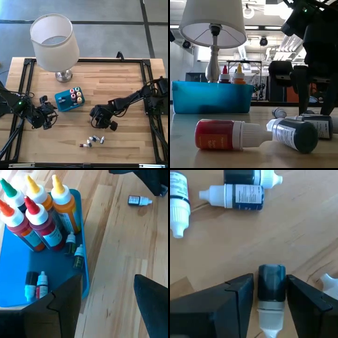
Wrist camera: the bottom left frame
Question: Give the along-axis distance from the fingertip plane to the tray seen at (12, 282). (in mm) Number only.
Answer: 105

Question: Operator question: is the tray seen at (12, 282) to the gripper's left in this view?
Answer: Yep.

